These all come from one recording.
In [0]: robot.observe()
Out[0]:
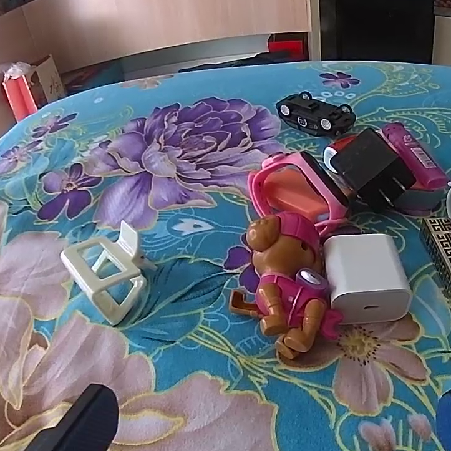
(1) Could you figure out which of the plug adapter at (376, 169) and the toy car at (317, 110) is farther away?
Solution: The toy car
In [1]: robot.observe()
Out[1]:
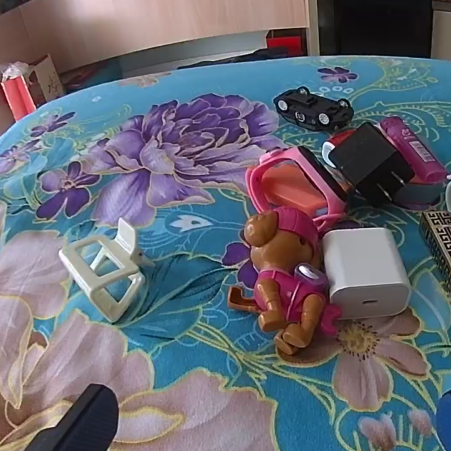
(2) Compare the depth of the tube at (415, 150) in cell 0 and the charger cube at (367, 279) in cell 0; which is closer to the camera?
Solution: The charger cube
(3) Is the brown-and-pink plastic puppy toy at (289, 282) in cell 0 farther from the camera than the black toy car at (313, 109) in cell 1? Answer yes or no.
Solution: No
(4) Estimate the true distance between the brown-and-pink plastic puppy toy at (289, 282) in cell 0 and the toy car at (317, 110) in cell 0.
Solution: 202 millimeters
